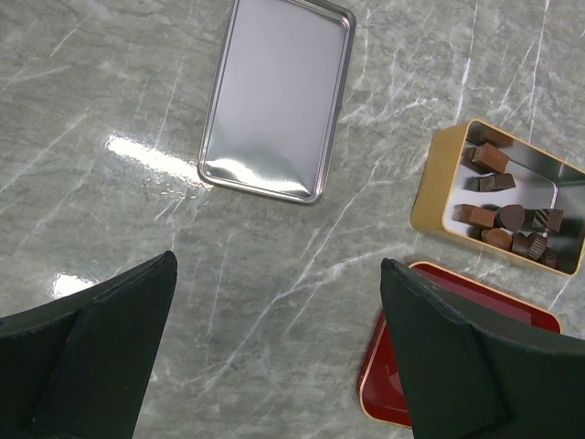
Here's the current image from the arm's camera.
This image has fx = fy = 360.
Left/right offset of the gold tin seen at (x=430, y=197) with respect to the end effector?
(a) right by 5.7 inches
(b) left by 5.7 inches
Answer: (a)
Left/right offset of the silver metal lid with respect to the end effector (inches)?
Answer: left by 0.5 inches
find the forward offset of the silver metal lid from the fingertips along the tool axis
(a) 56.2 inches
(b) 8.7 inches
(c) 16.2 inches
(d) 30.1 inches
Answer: (b)
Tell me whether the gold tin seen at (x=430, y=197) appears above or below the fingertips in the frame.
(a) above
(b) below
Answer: (a)
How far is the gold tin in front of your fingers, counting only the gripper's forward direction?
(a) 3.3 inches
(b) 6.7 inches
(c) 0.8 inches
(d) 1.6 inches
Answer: (b)
